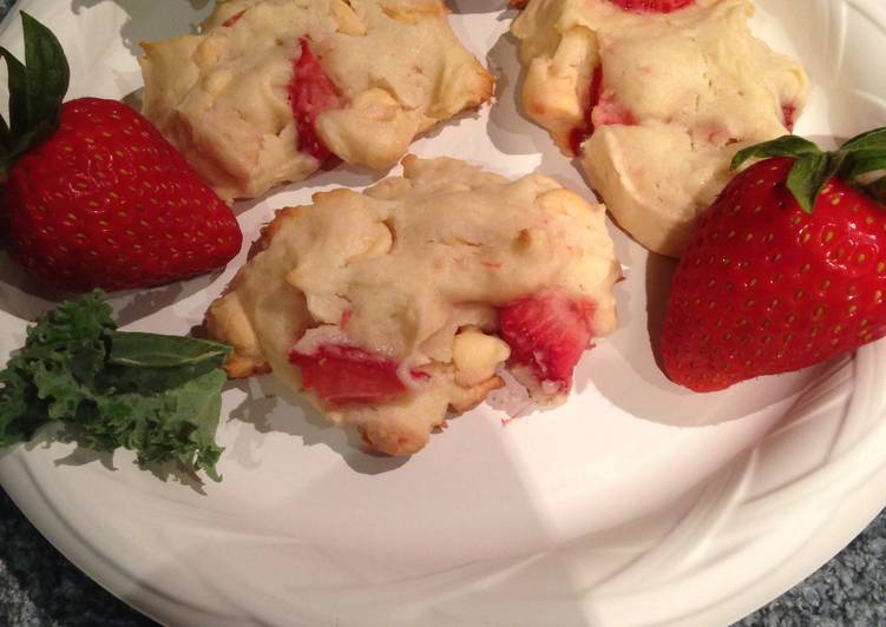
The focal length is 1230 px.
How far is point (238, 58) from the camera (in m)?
0.227
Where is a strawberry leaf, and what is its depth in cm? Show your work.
Location: (44, 76)
Edge pixels: (38, 21), (48, 132)
Apparent size = √((48 - 38)² + (132 - 21)²) = 111 px
Actual size ≈ 1.8 cm
Distance = focal length × actual size / apparent size = 1230 × 1.8 / 111 = 19.9 cm
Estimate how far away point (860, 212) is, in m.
0.187
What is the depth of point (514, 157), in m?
0.237
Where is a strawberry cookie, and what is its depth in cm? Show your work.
Location: (422, 298)
Edge pixels: (214, 334), (617, 263)
Apparent size = √((617 - 214)² + (334 - 263)²) = 409 px
Actual size ≈ 7.0 cm
Distance = focal length × actual size / apparent size = 1230 × 7.0 / 409 = 21.1 cm
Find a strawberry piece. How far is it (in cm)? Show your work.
Location: (113, 206)
Edge pixels: (10, 173), (241, 242)
Apparent size = √((241 - 10)² + (242 - 173)²) = 241 px
Actual size ≈ 4.1 cm
Distance = focal length × actual size / apparent size = 1230 × 4.1 / 241 = 20.9 cm
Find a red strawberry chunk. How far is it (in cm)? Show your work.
Location: (310, 100)
Edge pixels: (307, 38), (315, 158)
Apparent size = √((315 - 307)² + (158 - 38)²) = 120 px
Actual size ≈ 2.2 cm
Distance = focal length × actual size / apparent size = 1230 × 2.2 / 120 = 22.6 cm
